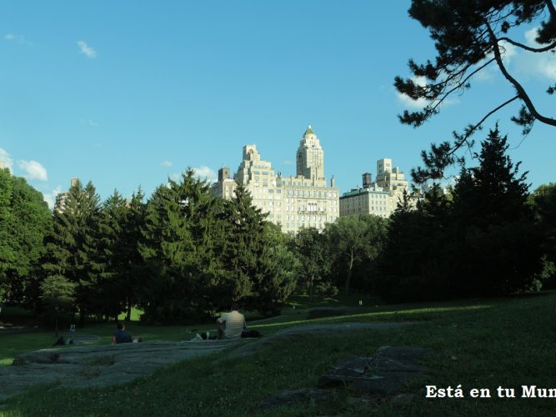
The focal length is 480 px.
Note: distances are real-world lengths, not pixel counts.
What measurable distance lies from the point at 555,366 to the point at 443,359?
161 centimetres

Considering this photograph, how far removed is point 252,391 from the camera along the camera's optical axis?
7.93m

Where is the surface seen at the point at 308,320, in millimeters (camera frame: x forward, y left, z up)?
(24261, -1514, -5654)

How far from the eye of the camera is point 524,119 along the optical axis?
13027 mm

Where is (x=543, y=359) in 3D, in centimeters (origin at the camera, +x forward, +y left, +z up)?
(744, -413, -234)

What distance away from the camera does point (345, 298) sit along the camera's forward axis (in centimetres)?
7354

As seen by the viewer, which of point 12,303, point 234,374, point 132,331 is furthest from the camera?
point 12,303

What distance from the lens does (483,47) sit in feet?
42.9

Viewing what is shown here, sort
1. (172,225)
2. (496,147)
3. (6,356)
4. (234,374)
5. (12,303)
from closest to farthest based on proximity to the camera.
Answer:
(234,374) → (6,356) → (496,147) → (172,225) → (12,303)

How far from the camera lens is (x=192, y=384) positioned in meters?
9.06

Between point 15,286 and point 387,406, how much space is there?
5146 cm

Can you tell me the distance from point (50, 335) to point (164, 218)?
13.0 metres

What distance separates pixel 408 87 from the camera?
13953mm

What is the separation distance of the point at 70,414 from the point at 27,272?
144 ft

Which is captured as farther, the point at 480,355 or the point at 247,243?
the point at 247,243

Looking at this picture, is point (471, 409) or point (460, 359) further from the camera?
point (460, 359)

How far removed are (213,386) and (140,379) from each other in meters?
2.45

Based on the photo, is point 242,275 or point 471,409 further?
point 242,275

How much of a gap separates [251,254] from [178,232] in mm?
6927

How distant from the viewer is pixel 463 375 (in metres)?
7.14

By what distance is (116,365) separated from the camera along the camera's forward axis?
41.1 ft

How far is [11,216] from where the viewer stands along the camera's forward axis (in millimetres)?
44491

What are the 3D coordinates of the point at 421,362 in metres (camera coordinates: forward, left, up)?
(7.79, -2.33, -2.50)
